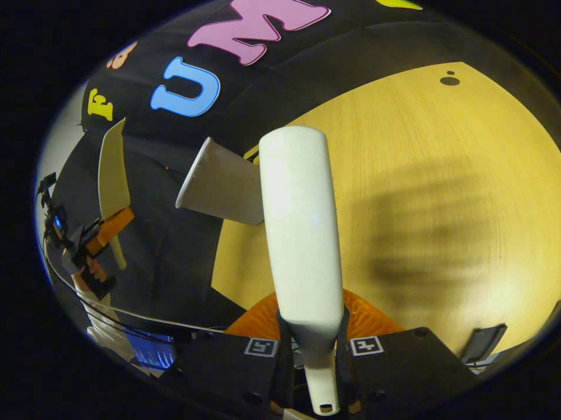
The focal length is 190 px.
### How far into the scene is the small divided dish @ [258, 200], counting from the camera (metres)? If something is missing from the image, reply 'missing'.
missing

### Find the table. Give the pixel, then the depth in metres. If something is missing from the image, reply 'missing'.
[457, 193], 0.178 meters

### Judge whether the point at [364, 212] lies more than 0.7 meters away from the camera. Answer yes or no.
no

